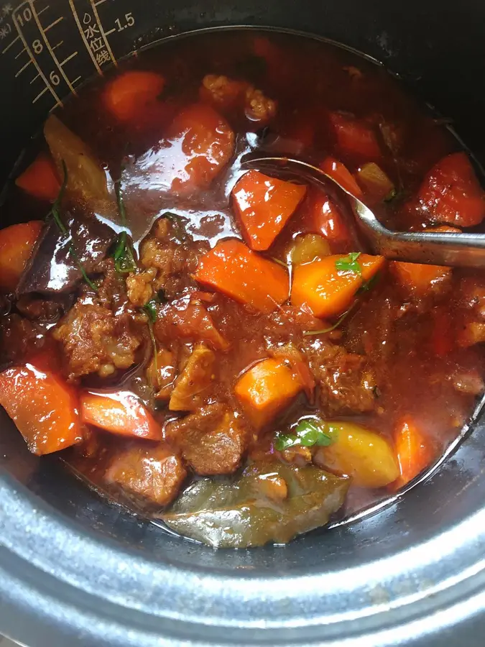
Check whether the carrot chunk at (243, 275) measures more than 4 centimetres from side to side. no
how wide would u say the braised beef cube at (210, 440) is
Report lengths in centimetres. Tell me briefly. Somewhere near 3 centimetres.
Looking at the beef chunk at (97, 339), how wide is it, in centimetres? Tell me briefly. About 3 centimetres.
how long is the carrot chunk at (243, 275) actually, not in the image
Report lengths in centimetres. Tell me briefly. About 4 centimetres.
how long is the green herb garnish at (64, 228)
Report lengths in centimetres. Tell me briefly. About 5 centimetres.
